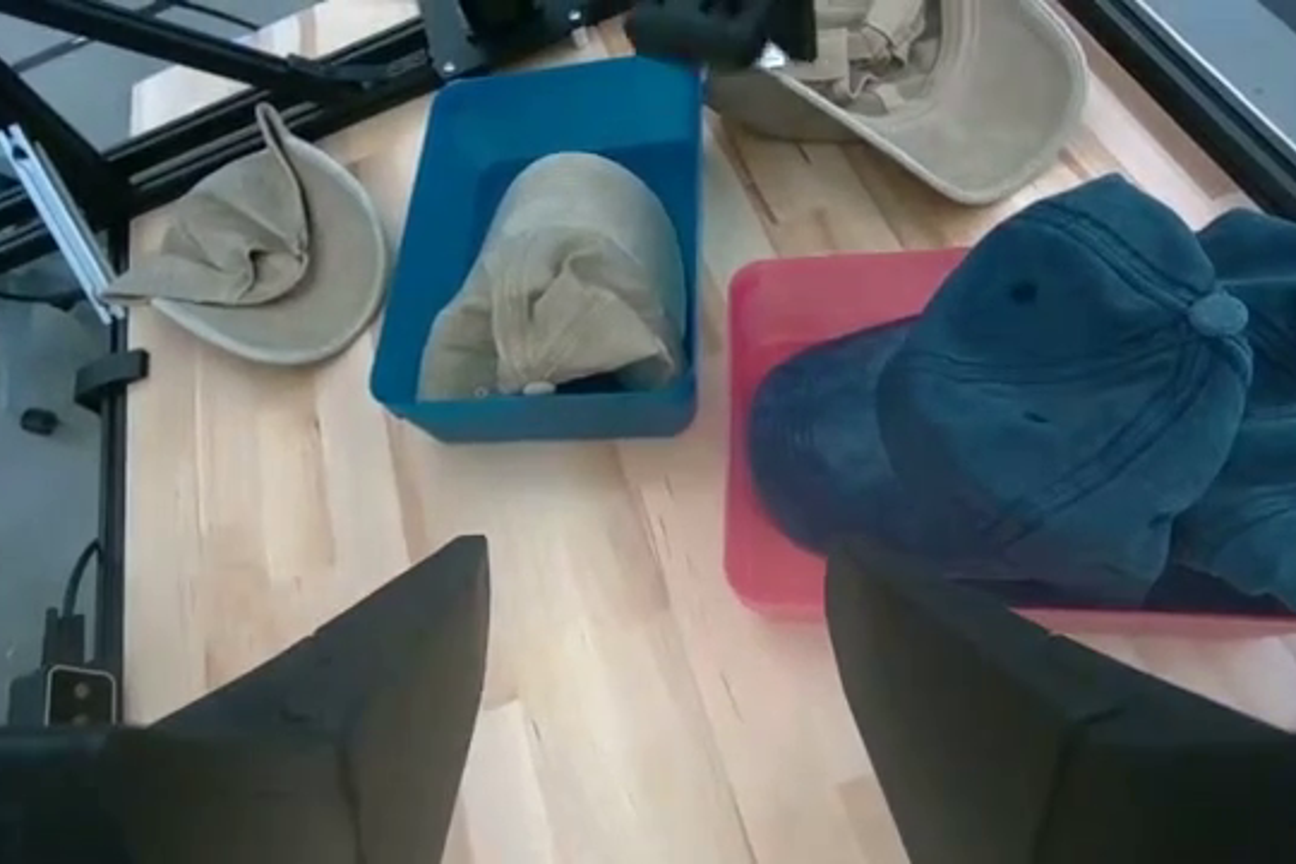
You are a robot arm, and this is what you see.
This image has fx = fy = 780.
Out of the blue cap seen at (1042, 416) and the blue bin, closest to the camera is the blue cap.
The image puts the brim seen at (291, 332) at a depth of 21.7 inches.
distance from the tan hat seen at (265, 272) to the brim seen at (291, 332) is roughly 2.6 inches
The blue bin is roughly 7.5 inches across.
